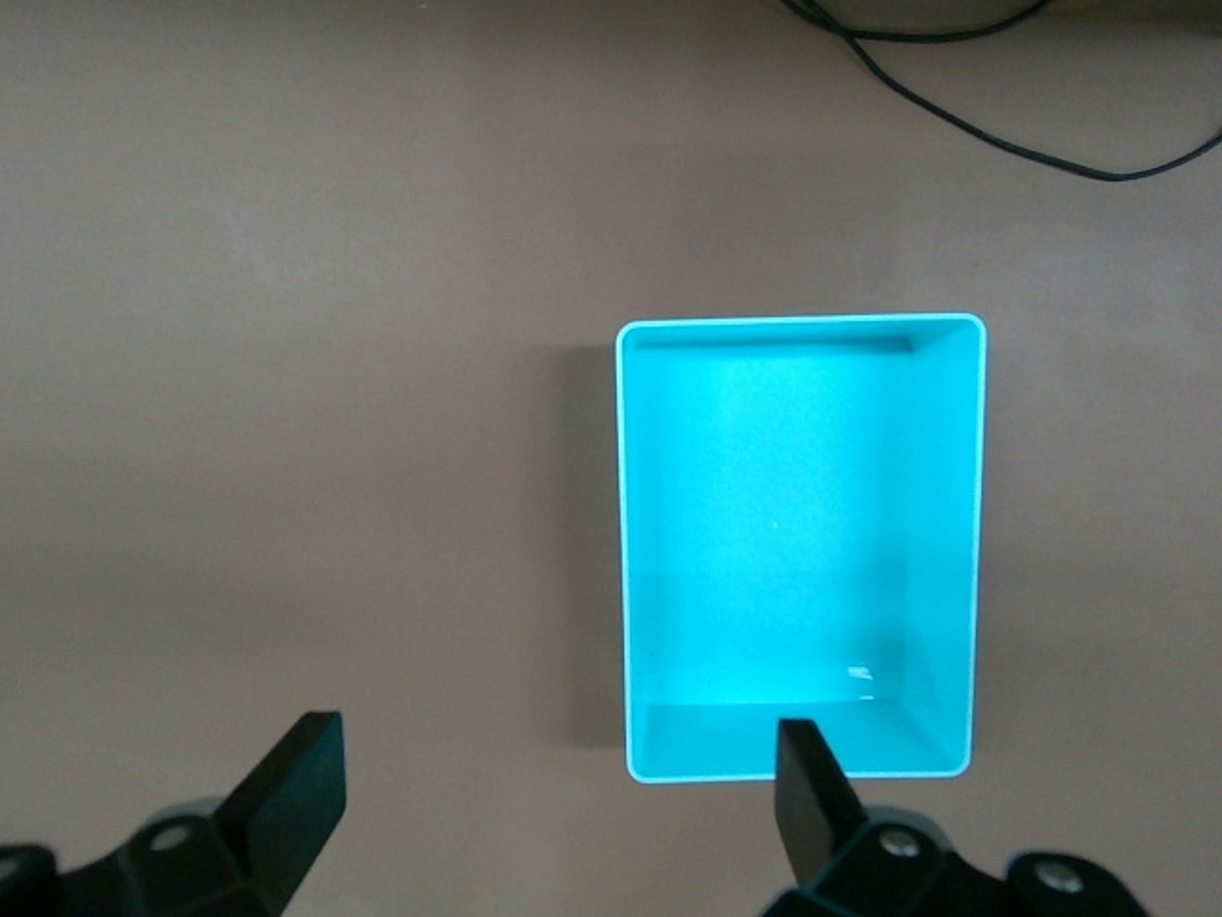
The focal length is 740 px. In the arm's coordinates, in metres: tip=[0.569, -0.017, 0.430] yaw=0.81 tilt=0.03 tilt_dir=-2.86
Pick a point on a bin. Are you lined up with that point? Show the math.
Bin: at (802, 329)
Going straight down, the gripper lands at: (611, 483)
Gap right in the picture ≈ 0.132 m
Gap up in the picture ≈ 0.112 m
Picture right, in the arm's axes = (cos(yaw), sin(yaw)) = (cos(0.81), sin(0.81)) = (0.689, 0.724)
Picture up, in the arm's axes = (-sin(yaw), cos(yaw)) = (-0.724, 0.689)
Move = gap right × picture right + gap up × picture up = 0.132 × (0.689, 0.724) + 0.112 × (-0.724, 0.689) = (0.010, 0.173) m
New position = tip + move = (0.569, -0.017) + (0.010, 0.173) = (0.579, 0.156) m
Length of the move = √(0.010² + 0.173²) = 0.173 m
Lined up (within 0.02 m)? 0.173 ≥ 0.02, so no
